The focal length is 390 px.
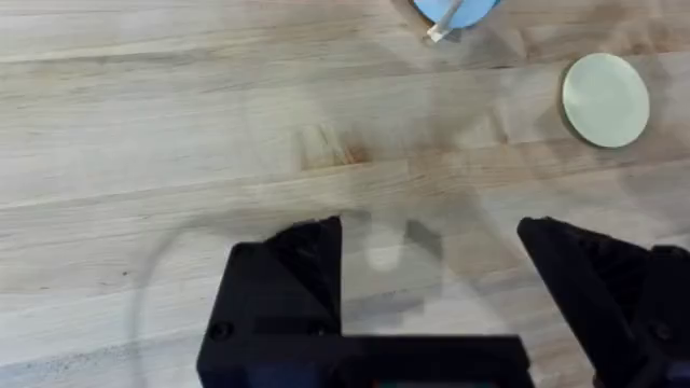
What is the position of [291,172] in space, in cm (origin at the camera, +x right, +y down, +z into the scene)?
(-5.1, -2.5, 40.1)

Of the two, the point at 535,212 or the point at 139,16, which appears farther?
the point at 535,212

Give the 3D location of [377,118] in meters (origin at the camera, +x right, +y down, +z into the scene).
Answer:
(0.039, -0.086, 0.423)

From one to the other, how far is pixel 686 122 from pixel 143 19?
2.096 ft

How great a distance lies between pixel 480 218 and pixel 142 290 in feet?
1.15

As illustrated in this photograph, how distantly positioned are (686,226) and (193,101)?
582 millimetres

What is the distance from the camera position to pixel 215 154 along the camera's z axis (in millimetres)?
391

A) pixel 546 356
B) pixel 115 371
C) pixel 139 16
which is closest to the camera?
pixel 115 371

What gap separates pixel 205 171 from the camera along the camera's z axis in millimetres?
388

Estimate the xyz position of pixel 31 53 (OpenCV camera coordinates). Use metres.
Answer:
(-0.295, -0.137, 0.373)

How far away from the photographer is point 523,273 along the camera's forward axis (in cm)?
43.1

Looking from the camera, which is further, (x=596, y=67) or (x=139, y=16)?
(x=596, y=67)

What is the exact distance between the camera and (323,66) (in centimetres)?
41.9

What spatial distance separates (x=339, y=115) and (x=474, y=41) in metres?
0.18

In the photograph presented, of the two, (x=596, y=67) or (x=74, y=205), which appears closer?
(x=74, y=205)

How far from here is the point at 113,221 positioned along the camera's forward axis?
0.37 metres

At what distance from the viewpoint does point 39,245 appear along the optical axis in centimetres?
35.6

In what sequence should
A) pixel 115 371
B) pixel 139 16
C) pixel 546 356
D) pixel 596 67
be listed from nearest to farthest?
1. pixel 115 371
2. pixel 139 16
3. pixel 546 356
4. pixel 596 67

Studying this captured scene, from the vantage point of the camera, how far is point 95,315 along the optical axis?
0.36m

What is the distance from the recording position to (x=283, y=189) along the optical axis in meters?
0.40

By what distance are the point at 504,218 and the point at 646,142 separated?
213mm

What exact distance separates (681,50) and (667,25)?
0.118ft

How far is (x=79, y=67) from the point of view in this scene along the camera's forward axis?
1.243ft
